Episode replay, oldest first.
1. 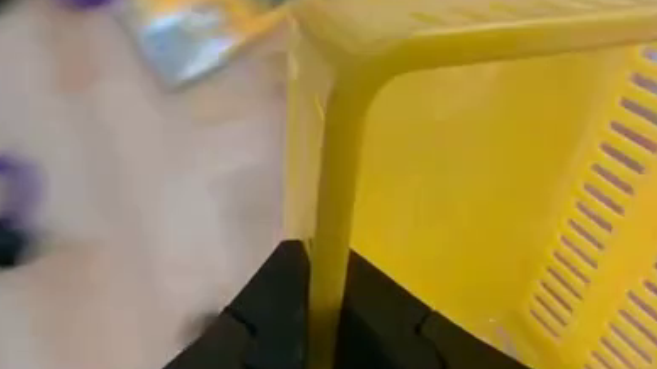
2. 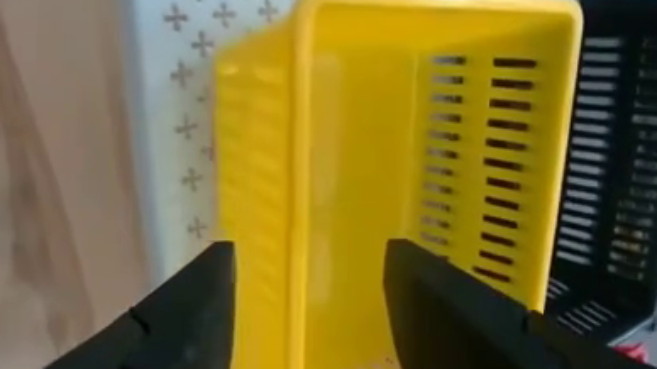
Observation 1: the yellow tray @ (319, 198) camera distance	76 mm
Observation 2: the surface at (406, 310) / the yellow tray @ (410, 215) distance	136 mm
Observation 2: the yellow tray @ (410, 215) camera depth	231 mm
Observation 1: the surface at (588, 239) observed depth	172 mm
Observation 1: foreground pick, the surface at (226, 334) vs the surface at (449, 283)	The surface at (226, 334)
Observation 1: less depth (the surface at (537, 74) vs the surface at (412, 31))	The surface at (412, 31)
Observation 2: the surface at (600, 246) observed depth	293 mm
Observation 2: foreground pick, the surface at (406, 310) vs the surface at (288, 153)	The surface at (406, 310)
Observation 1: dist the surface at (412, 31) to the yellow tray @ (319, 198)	25 mm
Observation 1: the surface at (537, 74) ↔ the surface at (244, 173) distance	217 mm
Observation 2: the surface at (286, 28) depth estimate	118 mm
